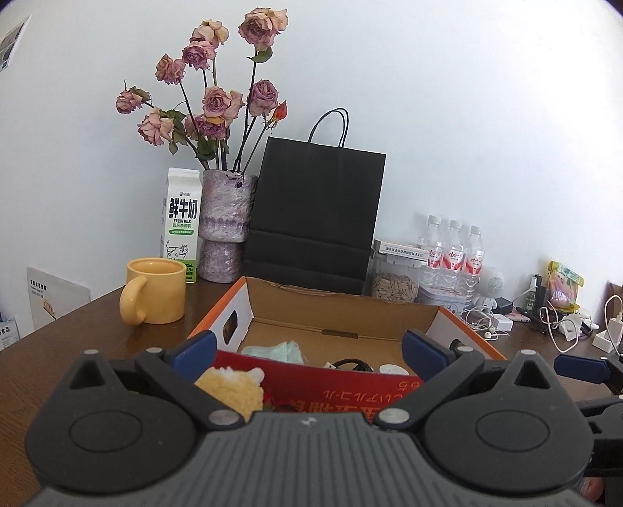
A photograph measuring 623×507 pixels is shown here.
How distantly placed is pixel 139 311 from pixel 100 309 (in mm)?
90

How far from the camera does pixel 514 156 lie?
25.32 inches

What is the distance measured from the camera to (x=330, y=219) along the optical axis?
583mm

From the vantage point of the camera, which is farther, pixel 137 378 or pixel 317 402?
pixel 317 402

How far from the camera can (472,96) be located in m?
0.620

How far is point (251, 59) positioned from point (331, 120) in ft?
0.946

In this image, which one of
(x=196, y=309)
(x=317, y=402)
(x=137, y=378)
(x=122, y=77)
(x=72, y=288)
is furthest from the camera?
(x=72, y=288)

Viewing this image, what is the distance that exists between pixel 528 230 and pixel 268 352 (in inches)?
32.23

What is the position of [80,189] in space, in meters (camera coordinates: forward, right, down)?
(0.691, -0.729, -0.227)

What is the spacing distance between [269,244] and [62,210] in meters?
0.768

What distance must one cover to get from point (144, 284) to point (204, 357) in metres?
0.284

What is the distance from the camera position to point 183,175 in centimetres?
53.6

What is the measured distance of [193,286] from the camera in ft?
1.851

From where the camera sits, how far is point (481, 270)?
667 millimetres

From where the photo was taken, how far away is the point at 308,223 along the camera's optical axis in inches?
23.13

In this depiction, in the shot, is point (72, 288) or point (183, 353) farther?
point (72, 288)

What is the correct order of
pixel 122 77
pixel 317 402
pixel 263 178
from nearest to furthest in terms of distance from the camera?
pixel 317 402 < pixel 263 178 < pixel 122 77

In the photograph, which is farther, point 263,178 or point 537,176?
point 537,176

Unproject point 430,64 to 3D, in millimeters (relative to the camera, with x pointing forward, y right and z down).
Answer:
(610, 329, -534)

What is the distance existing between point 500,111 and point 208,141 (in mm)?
782

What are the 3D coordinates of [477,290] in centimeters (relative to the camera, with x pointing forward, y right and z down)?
(67.0, 44.1, 7.7)

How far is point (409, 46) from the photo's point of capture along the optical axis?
602 millimetres

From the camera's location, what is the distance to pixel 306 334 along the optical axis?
1.434 feet
